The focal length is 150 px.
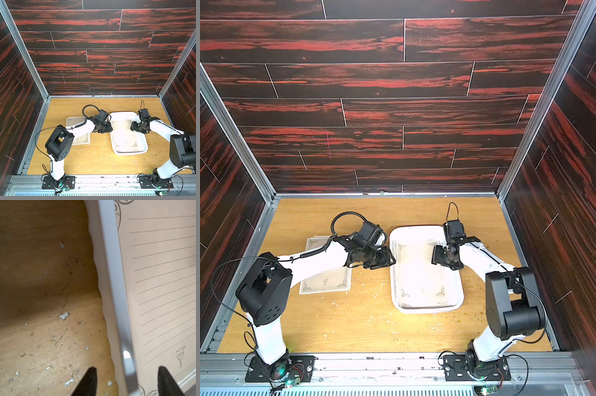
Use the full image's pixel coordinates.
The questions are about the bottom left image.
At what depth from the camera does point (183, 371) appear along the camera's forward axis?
0.215 meters

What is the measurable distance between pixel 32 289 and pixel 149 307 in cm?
11.7

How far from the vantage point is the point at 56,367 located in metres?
0.147

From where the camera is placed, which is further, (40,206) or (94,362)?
(94,362)

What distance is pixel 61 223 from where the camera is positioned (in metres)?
0.126

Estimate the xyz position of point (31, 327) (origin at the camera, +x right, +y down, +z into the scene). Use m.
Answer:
(-0.051, 0.021, 0.133)

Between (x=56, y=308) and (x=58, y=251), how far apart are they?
4.5 centimetres

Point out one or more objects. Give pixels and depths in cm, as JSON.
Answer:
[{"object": "paper", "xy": [170, 272], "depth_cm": 17.0}]

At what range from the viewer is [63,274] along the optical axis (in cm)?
13.4

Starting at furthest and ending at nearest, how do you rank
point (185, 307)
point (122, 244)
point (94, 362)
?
1. point (185, 307)
2. point (94, 362)
3. point (122, 244)

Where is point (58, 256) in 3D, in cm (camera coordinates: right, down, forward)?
(-3.1, -3.2, 13.0)

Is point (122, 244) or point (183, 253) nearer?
point (122, 244)

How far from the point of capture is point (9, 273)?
4.76 inches

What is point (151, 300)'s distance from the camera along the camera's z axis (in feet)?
0.546

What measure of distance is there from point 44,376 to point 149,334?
0.366 feet

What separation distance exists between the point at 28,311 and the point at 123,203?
0.387ft

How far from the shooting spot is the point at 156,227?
15.0 cm

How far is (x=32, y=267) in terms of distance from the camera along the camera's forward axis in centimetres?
12.5
